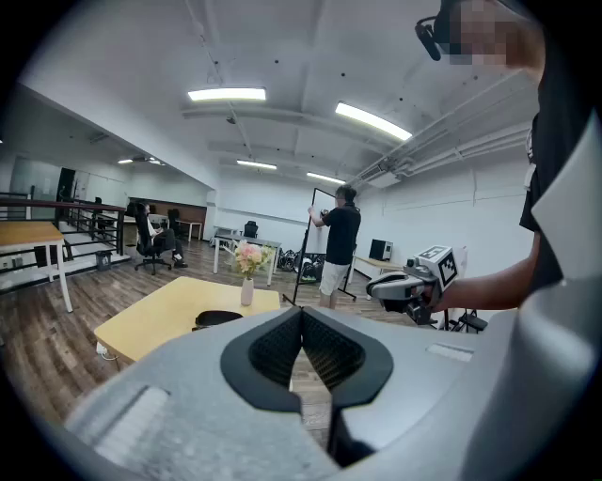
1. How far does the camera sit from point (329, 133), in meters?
2.81m
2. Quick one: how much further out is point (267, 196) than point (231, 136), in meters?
2.05m
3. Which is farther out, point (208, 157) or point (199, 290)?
point (208, 157)
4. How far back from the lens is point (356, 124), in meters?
2.51m
